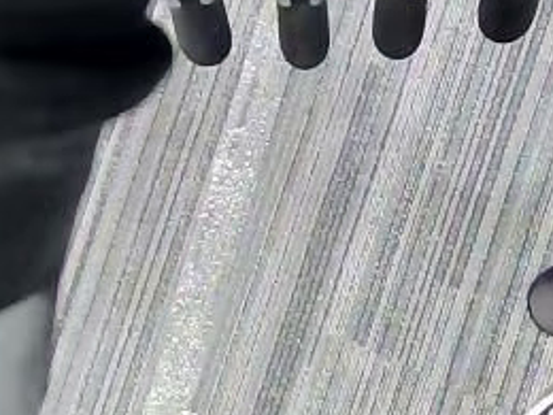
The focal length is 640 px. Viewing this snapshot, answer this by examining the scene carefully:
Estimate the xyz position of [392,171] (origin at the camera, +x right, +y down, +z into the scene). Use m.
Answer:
(0.111, -0.035, 0.607)

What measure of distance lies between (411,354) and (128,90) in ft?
1.877

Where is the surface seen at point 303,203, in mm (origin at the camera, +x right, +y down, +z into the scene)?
(27, -5, 638)

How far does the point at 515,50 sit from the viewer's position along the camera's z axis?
0.567 meters

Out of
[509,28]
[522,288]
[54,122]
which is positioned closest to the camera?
[54,122]

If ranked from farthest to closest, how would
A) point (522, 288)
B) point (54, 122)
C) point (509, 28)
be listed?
point (522, 288), point (509, 28), point (54, 122)

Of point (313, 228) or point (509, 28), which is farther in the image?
point (313, 228)

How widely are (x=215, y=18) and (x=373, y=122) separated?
47.9 centimetres

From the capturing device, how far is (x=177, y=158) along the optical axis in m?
0.688

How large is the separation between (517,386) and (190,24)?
516 mm

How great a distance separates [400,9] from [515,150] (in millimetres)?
449

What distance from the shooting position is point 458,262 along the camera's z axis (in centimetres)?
58.5

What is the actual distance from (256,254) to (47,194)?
0.592 m

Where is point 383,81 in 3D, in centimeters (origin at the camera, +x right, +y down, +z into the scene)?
(10.4, -12.2, 60.9)

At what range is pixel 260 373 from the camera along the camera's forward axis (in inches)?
25.67

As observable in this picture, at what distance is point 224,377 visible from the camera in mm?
665

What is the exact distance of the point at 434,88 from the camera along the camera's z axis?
1.942 feet

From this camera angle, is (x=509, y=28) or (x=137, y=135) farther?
(x=137, y=135)

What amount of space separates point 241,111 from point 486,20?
1.683 ft

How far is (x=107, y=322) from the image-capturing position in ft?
2.345

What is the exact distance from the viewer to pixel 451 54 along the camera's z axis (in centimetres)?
58.7

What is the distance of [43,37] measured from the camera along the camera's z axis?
0.185 ft

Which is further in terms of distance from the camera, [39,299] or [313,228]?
[313,228]
